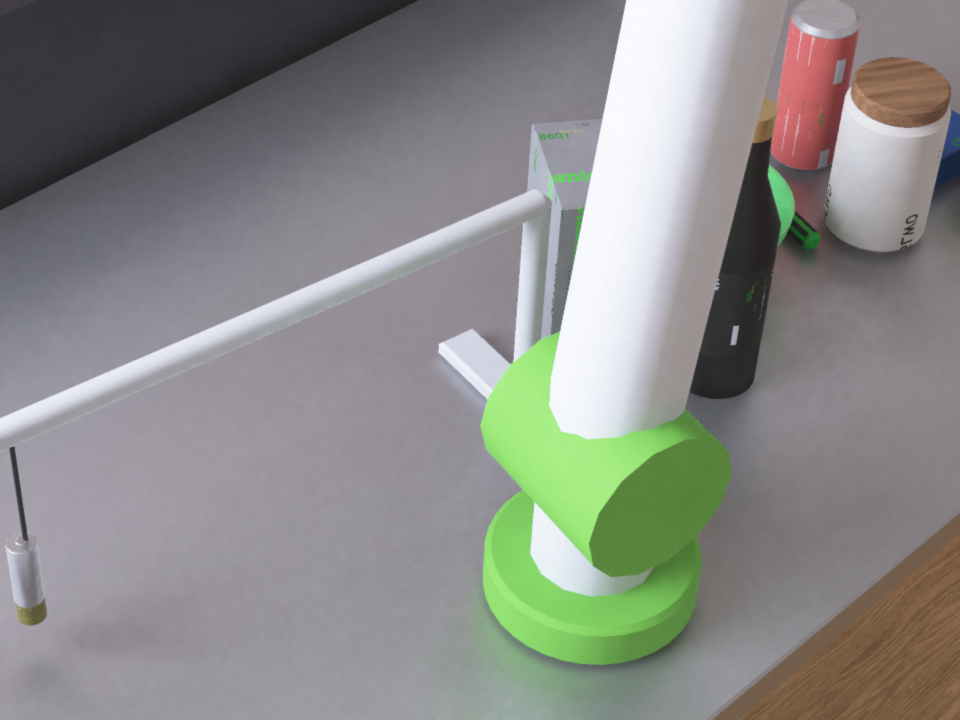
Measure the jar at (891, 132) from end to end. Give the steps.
Physical size ≈ 14.7 cm
Edges: (865, 250), (908, 59)
Apparent size = √((908 - 865)² + (250 - 59)²) = 196 px
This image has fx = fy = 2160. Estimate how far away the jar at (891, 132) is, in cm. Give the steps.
Depth = focal length · physical size / apparent size = 2160 · 14.7 / 196 = 162.0 cm
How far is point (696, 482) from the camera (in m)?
1.279
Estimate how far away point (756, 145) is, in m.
1.394
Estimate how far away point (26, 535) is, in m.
1.267
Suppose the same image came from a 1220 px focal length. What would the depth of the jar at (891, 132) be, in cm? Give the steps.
Depth = focal length · physical size / apparent size = 1220 · 14.7 / 196 = 91.5 cm
